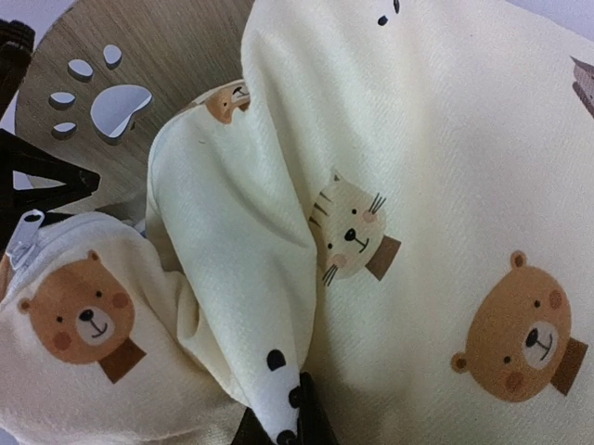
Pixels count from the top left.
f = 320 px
Of the paw-print cutout at pixel (119, 100) and the cream animal-print cushion at pixel (436, 185), nearest the camera position is the cream animal-print cushion.
From where the picture was taken, the pet bed at pixel (186, 46) is about 18.4cm away.
The camera's distance to the surface at (278, 166) comes out to 9.7cm.
distance from the paw-print cutout at pixel (119, 100) to the pet bed at pixel (186, 46) is roughly 5.9cm
distance from the surface at (290, 367) to the cream animal-print cushion at pixel (436, 185) is roughly 6.5cm
